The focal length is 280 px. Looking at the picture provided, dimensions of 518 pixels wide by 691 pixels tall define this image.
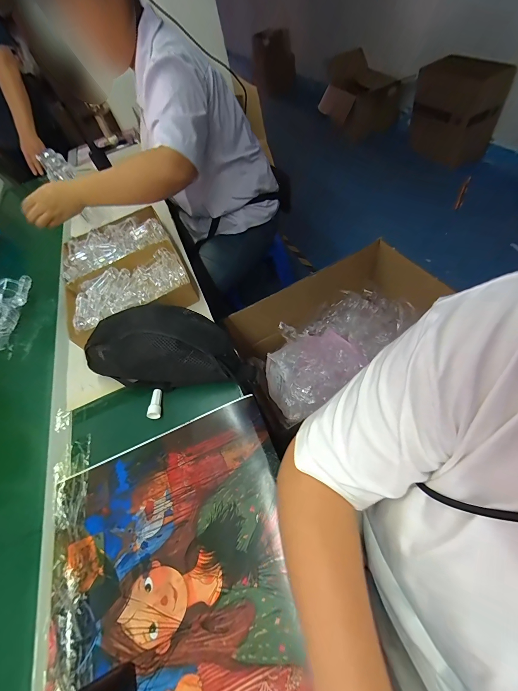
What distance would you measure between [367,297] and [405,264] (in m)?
0.173

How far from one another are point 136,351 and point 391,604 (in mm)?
500

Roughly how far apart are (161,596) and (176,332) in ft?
1.108

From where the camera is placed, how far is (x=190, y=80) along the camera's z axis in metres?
0.643

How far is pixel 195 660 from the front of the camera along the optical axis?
30.2 centimetres

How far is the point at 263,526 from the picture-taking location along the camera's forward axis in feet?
1.165

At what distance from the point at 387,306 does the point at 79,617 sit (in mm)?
994

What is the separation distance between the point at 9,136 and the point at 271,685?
7.383ft

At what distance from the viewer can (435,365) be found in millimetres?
188

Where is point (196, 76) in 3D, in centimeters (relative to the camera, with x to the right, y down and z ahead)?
(-14.4, -62.1, 65.5)

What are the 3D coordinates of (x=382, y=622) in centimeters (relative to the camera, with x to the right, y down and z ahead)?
(17.1, 38.5, 39.4)

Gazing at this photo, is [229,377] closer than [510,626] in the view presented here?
No

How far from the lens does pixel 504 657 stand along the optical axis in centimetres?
21.1

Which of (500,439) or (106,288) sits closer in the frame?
(500,439)

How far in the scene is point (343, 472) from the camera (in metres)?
0.265

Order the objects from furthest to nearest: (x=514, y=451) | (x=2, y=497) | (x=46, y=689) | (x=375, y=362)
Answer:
(x=2, y=497)
(x=46, y=689)
(x=375, y=362)
(x=514, y=451)

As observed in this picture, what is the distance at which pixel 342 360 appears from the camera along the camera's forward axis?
0.854 metres

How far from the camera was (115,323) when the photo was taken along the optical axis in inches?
19.65

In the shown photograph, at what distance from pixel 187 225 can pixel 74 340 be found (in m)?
0.657

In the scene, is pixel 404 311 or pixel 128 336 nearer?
pixel 128 336

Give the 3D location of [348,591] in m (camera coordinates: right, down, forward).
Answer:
(0.071, 0.197, 0.227)

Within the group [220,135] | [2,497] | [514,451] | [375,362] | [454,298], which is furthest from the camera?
[220,135]

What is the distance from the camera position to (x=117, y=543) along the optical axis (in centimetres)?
37.9
